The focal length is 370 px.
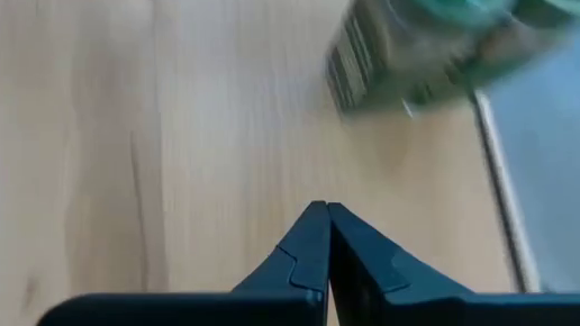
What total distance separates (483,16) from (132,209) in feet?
0.73

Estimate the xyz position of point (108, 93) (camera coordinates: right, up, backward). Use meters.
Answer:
(-0.127, 0.048, -0.254)

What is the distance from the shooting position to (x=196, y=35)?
8.81 inches

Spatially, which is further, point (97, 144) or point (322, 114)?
point (97, 144)

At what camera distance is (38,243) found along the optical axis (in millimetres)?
230

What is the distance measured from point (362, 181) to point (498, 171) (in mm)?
94

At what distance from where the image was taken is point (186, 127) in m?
0.21

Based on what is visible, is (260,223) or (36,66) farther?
(36,66)

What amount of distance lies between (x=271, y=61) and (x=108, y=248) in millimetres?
158

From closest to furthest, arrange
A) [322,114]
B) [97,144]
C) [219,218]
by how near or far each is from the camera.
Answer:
[219,218] < [322,114] < [97,144]

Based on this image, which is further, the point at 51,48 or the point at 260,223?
the point at 51,48

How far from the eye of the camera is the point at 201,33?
22.5 cm

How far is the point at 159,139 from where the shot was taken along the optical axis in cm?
25.3

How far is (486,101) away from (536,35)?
0.10 meters

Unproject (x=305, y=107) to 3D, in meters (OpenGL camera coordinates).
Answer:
(0.009, 0.034, -0.225)

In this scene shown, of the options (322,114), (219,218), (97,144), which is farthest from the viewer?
(97,144)

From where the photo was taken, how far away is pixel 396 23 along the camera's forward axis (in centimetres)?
14.2

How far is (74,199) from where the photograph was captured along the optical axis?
0.24 meters

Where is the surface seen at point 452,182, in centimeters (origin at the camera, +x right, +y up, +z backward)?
(10.2, -1.2, -22.8)

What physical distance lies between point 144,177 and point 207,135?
65mm

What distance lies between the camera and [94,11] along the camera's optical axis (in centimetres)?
26.4

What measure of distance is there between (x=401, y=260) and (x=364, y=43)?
0.13m

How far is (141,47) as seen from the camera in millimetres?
264
